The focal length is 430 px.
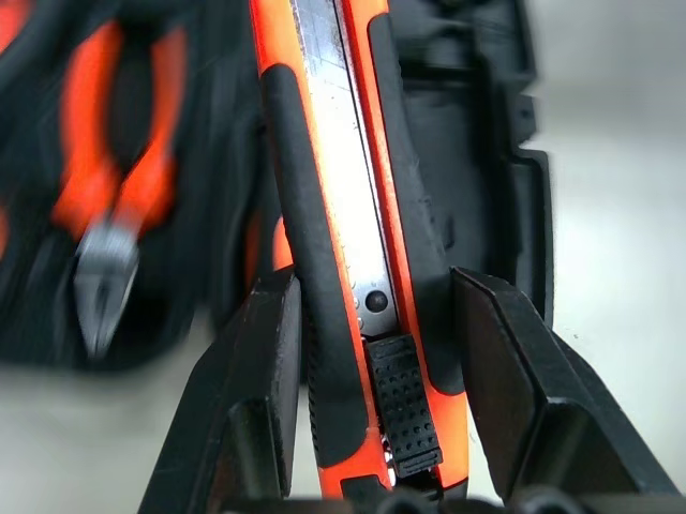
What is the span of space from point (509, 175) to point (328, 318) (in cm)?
9.0

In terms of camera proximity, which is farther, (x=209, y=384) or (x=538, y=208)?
(x=538, y=208)

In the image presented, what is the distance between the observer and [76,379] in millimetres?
135

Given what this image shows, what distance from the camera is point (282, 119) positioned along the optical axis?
10.0 cm

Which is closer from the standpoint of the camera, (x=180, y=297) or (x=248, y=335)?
(x=248, y=335)

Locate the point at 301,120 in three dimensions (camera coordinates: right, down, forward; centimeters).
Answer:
(-0.9, -3.3, 10.0)

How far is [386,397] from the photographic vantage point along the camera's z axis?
9.4 centimetres

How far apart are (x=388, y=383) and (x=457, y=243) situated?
0.068 meters

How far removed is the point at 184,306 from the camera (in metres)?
0.137

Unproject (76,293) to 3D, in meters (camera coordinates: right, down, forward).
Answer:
(-0.086, 0.011, 0.137)

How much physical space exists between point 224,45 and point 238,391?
13.2 centimetres

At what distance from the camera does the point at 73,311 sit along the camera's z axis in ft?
0.450

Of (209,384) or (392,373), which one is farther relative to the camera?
(392,373)

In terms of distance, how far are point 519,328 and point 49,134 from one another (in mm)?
158

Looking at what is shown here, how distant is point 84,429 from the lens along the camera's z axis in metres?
0.132

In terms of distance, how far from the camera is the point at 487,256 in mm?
148

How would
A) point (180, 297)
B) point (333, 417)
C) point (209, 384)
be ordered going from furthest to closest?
point (180, 297) → point (333, 417) → point (209, 384)

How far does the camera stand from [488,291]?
3.24 inches

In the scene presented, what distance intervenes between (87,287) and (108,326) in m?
0.015

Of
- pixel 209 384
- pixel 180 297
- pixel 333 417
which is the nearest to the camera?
pixel 209 384

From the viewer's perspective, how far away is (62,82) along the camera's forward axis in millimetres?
145

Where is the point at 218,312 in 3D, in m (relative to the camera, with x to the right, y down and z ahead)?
(-0.039, 0.017, 0.135)
